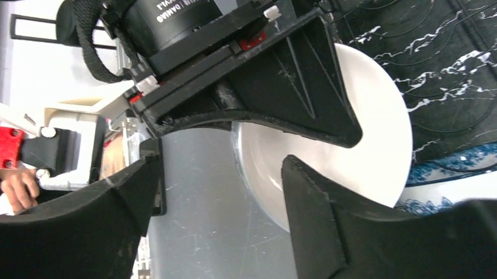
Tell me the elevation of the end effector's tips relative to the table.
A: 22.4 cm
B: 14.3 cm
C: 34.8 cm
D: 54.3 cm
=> A: 22.4 cm
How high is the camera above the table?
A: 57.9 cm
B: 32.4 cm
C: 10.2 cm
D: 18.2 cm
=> B: 32.4 cm
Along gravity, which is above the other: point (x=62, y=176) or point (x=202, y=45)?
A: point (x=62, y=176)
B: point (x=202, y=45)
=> A: point (x=62, y=176)
